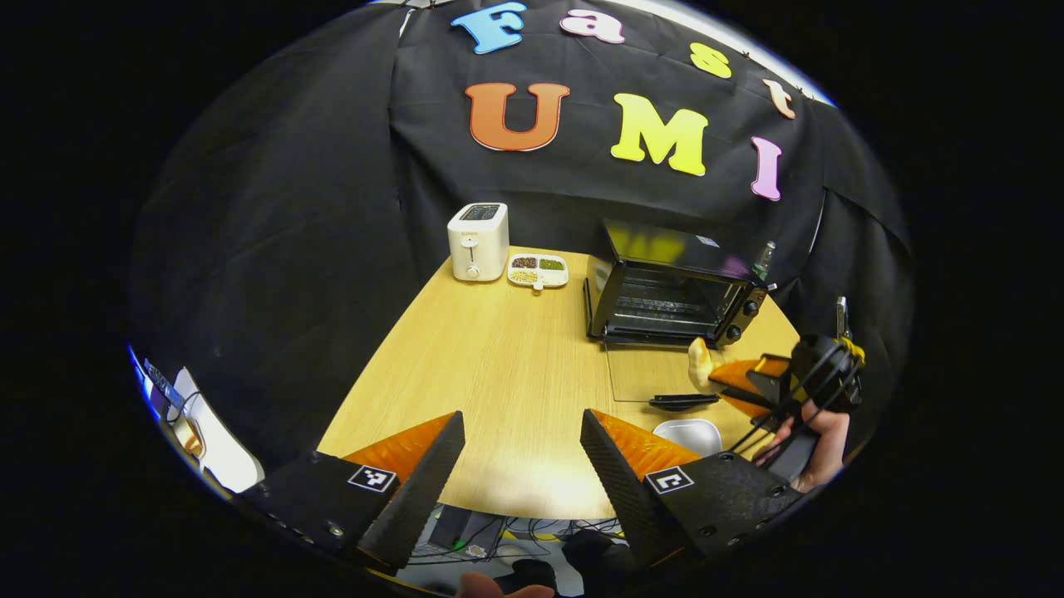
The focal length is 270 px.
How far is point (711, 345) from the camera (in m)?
0.441
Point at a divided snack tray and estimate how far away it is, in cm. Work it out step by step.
Pixel: (534, 271)
Edge pixels: (508, 270), (568, 273)
Apparent size = sqrt((568 - 508)^2 + (273 - 270)^2) = 60 px
Actual size: about 14.5 cm
Distance = focal length * actual size / apparent size = 270 * 14.5 / 60 = 65.2 cm
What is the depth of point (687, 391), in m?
0.379
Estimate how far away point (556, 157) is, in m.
0.688
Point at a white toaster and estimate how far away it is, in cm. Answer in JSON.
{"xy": [478, 227], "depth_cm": 51.0}
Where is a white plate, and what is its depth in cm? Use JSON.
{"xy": [692, 433], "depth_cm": 30.2}
